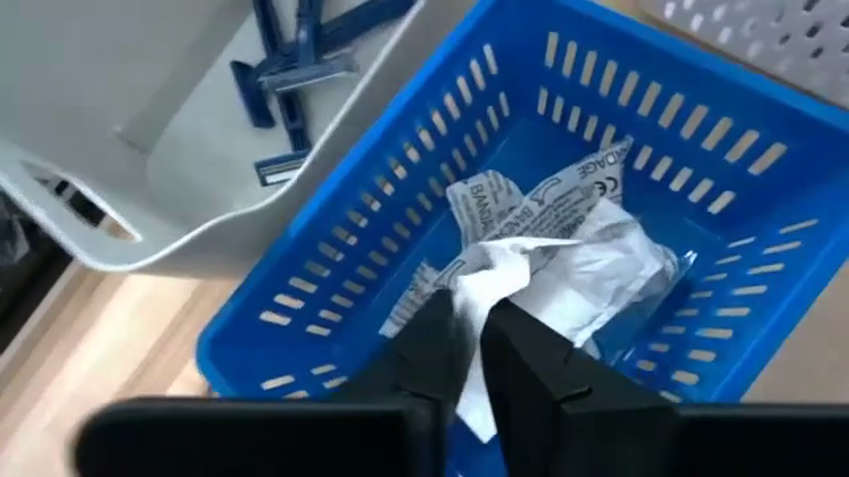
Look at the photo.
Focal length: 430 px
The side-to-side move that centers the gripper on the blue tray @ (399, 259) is 21 millimeters to the left.
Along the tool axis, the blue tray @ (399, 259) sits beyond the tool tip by 63 millimeters.
